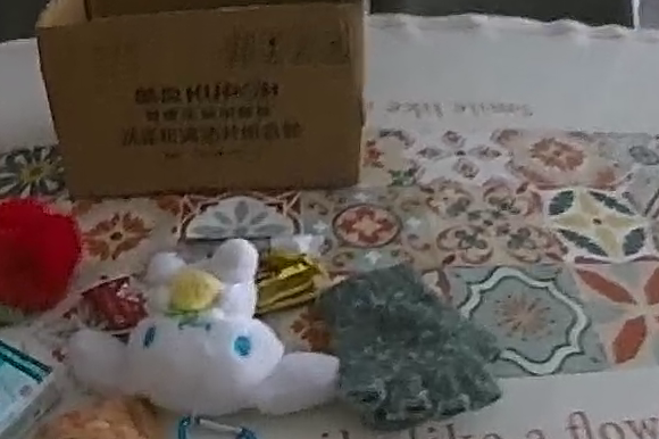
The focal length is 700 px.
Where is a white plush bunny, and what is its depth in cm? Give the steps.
Pixel: (199, 355)
Edge pixels: (200, 264), (205, 414)
Size in the image = √((205 − 200)² + (414 − 264)²) = 150 px
Actual size ≈ 8.0 cm
Distance = focal length × actual size ÷ size in the image = 700 × 8.0 ÷ 150 = 37.3 cm
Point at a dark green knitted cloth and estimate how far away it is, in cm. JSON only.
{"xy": [414, 359], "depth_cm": 36.5}
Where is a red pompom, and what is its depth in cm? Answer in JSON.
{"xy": [23, 251], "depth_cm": 41.8}
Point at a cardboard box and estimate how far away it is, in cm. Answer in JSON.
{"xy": [199, 72], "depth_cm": 46.7}
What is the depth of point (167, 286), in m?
0.379
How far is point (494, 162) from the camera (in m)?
0.563
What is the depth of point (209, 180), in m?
0.530
